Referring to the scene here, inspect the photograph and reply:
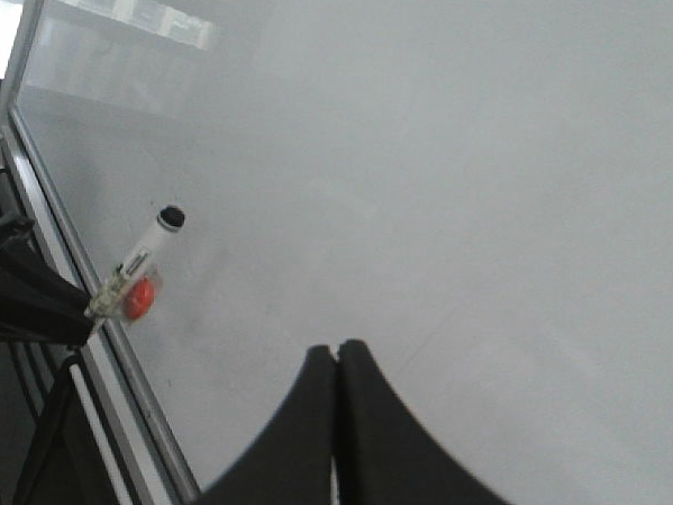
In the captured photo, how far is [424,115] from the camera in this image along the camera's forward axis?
0.28 m

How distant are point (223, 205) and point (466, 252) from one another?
0.21 metres

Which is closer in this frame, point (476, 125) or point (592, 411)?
point (592, 411)

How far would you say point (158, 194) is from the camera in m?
0.47

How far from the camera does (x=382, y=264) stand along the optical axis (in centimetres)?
29.4

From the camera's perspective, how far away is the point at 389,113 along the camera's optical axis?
29.7 centimetres

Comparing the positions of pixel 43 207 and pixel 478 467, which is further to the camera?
pixel 43 207

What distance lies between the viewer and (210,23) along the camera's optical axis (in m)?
0.43

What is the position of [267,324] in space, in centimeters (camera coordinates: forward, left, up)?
(35.7, 4.4, -4.6)

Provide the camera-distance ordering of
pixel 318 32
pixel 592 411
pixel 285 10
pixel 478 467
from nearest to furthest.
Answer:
1. pixel 592 411
2. pixel 478 467
3. pixel 318 32
4. pixel 285 10

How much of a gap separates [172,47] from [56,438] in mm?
451

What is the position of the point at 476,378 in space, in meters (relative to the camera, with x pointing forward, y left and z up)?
(0.251, -0.064, -0.057)

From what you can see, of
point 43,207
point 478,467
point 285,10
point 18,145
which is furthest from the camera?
point 18,145

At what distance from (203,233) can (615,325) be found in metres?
0.29

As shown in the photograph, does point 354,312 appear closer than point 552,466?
No

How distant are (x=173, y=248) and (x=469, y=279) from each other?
273 millimetres

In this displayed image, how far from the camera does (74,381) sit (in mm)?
577

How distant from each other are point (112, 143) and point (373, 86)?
0.34 meters

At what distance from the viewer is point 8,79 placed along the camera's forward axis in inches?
30.27

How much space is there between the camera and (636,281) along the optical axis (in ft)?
0.68

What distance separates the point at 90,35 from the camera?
59.9 centimetres

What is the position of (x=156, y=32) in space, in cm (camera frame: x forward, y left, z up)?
(49.4, 16.2, 19.8)

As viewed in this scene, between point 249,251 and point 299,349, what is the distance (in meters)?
0.08
